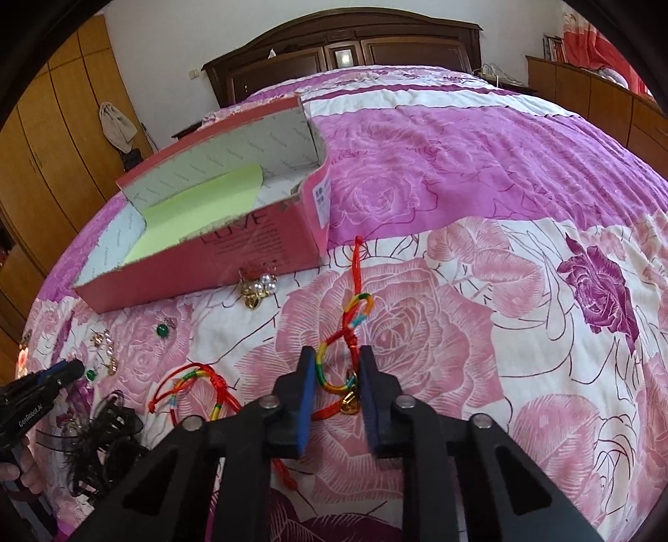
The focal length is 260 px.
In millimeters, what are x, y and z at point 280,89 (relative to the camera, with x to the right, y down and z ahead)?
(-306, -1137, 1101)

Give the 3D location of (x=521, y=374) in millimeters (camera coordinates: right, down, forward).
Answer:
(81, 37, 85)

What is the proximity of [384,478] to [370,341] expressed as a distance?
6.1cm

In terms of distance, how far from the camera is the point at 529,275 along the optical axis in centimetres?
11.7

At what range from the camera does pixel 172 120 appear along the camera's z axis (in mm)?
1549

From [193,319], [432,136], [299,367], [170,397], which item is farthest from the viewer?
[432,136]

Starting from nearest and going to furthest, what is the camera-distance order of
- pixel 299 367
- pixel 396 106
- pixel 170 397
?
pixel 299 367 < pixel 170 397 < pixel 396 106

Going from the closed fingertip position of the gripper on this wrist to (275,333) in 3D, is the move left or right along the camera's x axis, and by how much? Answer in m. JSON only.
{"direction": "left", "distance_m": 0.032}

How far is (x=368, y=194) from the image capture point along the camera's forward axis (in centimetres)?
19.4

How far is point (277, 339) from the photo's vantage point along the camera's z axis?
12.9cm

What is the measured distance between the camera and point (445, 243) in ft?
0.473

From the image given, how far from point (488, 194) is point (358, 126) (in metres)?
0.236

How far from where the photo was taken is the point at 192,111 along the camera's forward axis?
1521 mm

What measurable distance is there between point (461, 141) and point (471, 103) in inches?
14.84

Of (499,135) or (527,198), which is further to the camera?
(499,135)

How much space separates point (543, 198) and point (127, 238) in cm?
47.4

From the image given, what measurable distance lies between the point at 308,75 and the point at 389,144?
5.464 feet

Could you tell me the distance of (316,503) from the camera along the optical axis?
75 millimetres

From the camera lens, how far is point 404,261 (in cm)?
14.4

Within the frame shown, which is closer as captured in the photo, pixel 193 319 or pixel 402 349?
pixel 402 349

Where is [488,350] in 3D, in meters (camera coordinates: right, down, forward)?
(0.068, 0.027, 0.097)

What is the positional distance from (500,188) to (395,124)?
19.9 centimetres

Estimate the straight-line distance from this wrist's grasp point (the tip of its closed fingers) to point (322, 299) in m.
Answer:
0.035

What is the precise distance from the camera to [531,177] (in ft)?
0.602

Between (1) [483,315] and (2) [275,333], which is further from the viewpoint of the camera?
(2) [275,333]

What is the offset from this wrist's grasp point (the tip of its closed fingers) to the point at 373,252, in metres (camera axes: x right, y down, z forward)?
(0.022, -0.060, 0.027)

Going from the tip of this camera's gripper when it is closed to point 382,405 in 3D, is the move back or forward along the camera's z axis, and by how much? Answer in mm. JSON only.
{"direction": "back", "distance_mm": 52}
